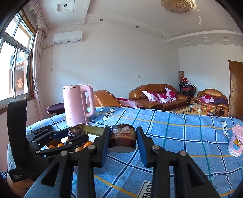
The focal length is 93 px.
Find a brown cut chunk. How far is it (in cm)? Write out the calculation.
Pixel: (122, 138)
Edges: (110, 137), (136, 139)
Span in the image = sqrt((136 - 110)^2 + (139 - 137)^2) = 26 px
Actual span ≈ 3.0 cm
Depth = focal length * actual span / span in the image = 93 * 3.0 / 26 = 10.7 cm
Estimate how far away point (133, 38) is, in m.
2.465
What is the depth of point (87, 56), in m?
2.049
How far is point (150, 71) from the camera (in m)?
2.944
